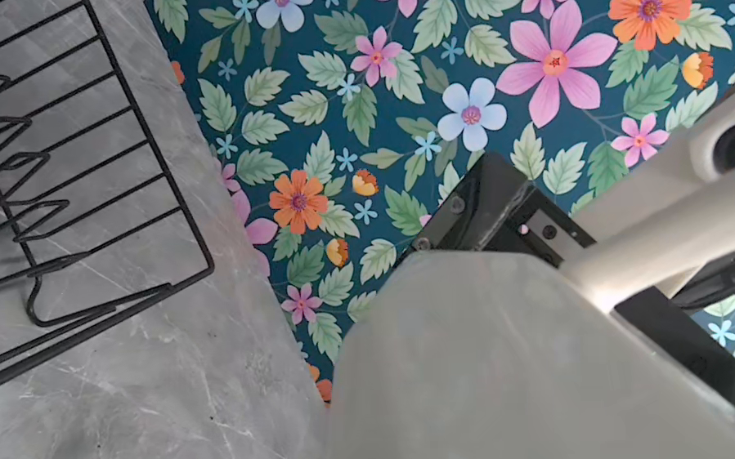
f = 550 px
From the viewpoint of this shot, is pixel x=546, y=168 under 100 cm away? yes
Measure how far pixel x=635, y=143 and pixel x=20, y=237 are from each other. 68.4 cm
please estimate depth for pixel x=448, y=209 23.0 cm
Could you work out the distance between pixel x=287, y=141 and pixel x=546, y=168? 36.0 cm
